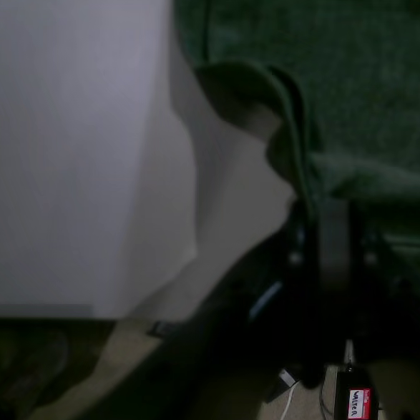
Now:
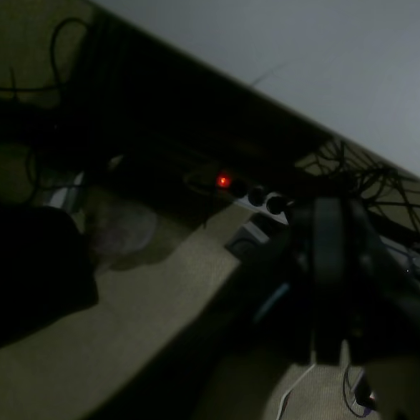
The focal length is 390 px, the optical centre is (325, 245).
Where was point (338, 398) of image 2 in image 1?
out of view
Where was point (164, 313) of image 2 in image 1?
out of view
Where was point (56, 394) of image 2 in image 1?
out of view
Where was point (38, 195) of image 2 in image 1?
out of view
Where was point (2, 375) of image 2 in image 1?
out of view
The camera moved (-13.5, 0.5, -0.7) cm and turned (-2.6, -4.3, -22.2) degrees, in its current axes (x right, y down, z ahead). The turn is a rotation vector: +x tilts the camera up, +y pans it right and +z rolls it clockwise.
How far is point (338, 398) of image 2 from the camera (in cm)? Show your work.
In image 1: out of view, so can't triangulate
Depth ≈ 102.7 cm
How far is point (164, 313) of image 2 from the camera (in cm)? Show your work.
In image 1: out of view, so can't triangulate
Depth ≈ 93.9 cm
